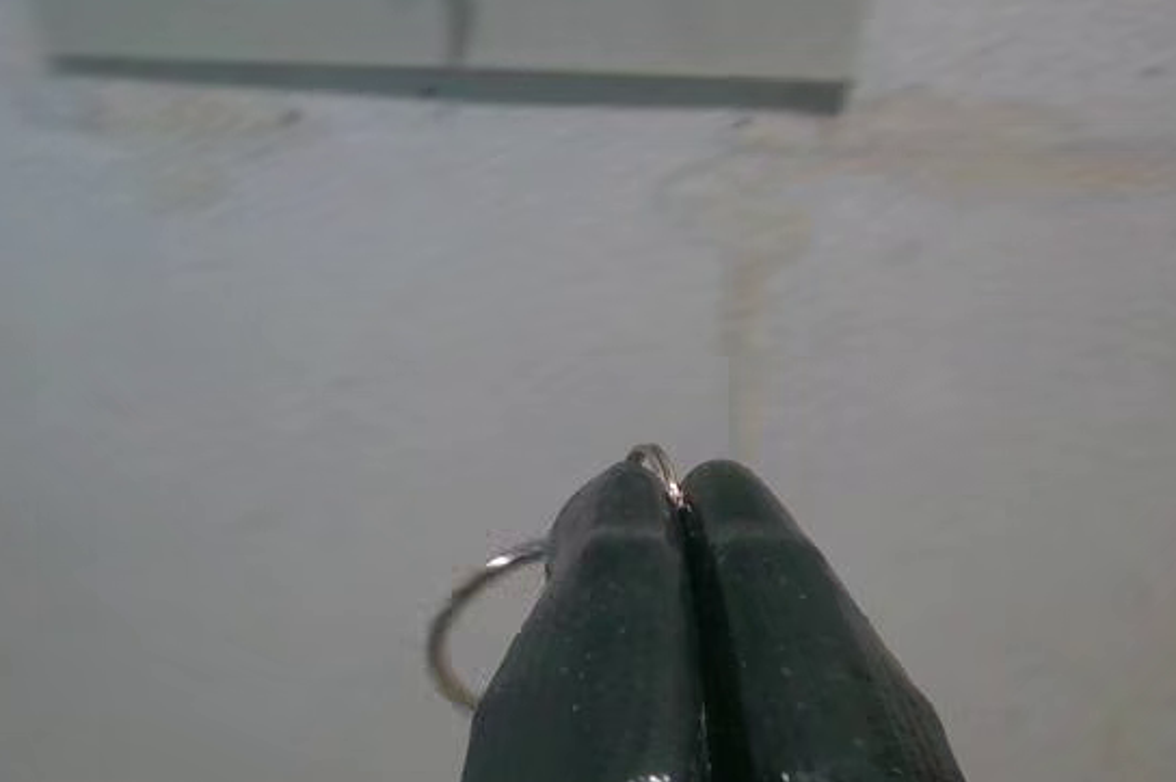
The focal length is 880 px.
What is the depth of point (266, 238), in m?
0.35
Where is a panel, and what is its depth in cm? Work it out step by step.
Pixel: (433, 11)
Edges: (37, 27), (857, 27)
Size in the image = 857 − 37 = 820 px
Actual size ≈ 29.3 cm
Depth = focal length × actual size ÷ size in the image = 880 × 29.3 ÷ 820 = 31.4 cm
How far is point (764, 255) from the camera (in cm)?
33.7
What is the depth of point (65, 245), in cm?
36.4
